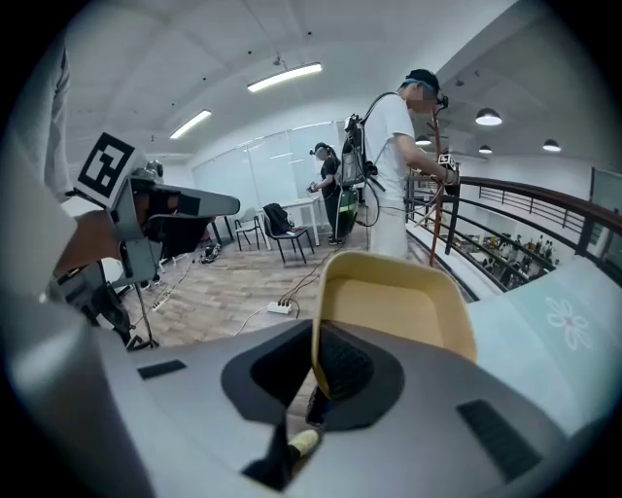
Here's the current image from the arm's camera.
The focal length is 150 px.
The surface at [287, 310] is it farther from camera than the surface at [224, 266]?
no
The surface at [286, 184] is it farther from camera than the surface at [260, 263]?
yes
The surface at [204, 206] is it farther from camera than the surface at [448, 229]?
no
